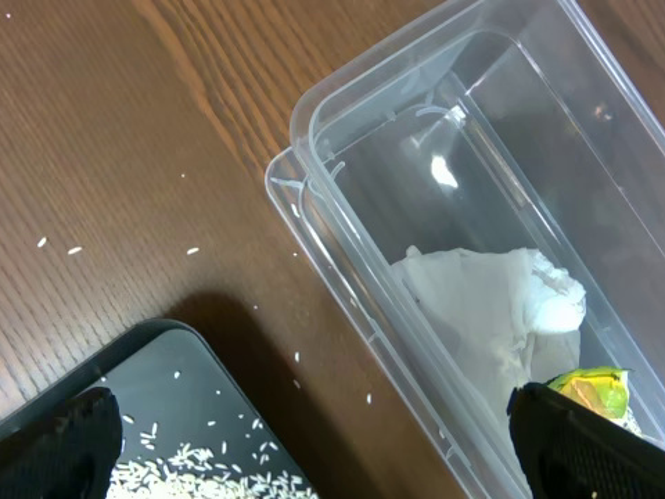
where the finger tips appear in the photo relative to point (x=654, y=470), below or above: above
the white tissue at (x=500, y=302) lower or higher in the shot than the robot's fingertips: higher
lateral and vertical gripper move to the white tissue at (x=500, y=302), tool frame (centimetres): right 11, down 7
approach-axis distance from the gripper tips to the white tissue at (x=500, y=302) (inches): 6
